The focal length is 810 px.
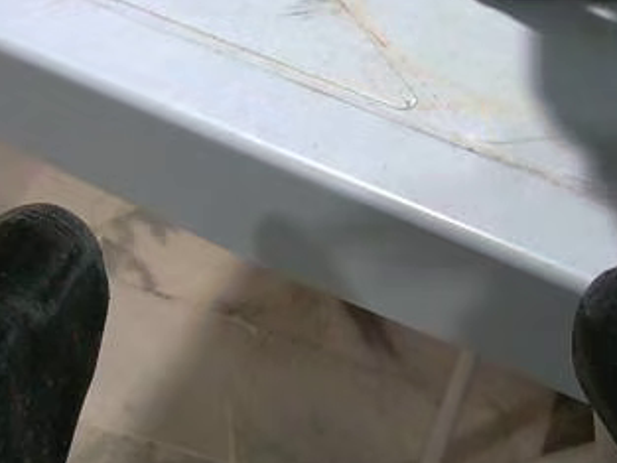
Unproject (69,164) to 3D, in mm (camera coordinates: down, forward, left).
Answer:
(-19, 225, 68)

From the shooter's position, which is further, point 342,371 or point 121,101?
point 342,371

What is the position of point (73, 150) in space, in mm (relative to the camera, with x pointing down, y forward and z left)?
(-22, 220, 66)

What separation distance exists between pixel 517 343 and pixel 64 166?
0.134 m

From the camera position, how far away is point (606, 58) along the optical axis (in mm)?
235

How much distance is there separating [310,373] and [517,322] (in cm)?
77.9

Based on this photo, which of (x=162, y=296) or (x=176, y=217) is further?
(x=162, y=296)

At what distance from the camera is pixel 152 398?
35.93 inches

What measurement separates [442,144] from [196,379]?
0.774 meters

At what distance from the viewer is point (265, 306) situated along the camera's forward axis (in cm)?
100.2

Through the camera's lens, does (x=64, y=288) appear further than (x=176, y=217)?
No

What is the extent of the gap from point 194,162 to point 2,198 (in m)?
0.928

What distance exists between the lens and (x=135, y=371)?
0.929m

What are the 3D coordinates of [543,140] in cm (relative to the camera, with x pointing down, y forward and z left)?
(-2.3, 20.8, -6.1)

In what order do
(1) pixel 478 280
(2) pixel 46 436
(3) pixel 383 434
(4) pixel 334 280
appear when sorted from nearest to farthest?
(2) pixel 46 436, (1) pixel 478 280, (4) pixel 334 280, (3) pixel 383 434

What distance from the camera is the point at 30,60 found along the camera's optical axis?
207 mm

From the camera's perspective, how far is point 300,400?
931 millimetres

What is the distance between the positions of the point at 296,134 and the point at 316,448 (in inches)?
29.61

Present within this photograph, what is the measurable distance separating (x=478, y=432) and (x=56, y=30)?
32.29 inches

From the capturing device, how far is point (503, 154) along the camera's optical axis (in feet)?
0.667

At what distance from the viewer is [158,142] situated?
0.667 feet

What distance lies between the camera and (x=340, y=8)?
0.779 feet

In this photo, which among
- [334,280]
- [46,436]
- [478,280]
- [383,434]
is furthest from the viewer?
[383,434]
